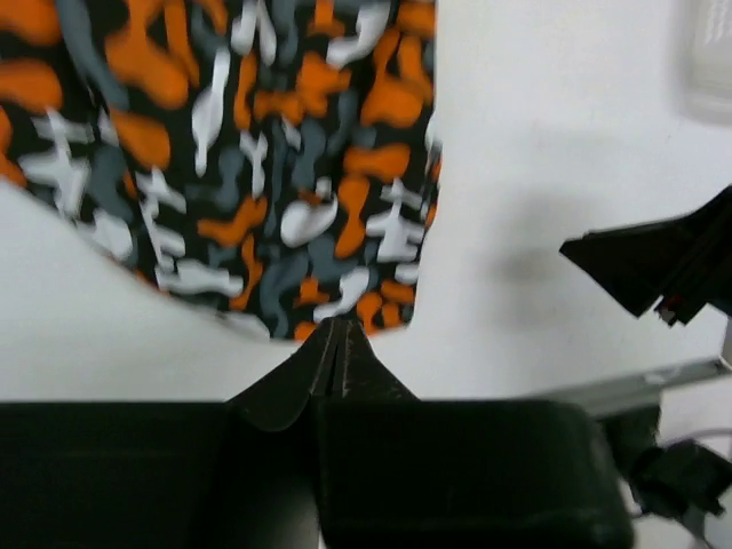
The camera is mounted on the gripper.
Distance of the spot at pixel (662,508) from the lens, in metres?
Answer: Approximately 0.472 m.
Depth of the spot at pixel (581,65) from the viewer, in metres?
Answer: Approximately 0.447 m.
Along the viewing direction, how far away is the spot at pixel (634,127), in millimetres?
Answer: Approximately 493 mm.
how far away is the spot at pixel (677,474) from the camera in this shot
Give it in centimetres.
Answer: Approximately 47.1 cm.
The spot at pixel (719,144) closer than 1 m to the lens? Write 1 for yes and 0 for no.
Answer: 1
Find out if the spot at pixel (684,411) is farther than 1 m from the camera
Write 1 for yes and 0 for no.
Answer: 0
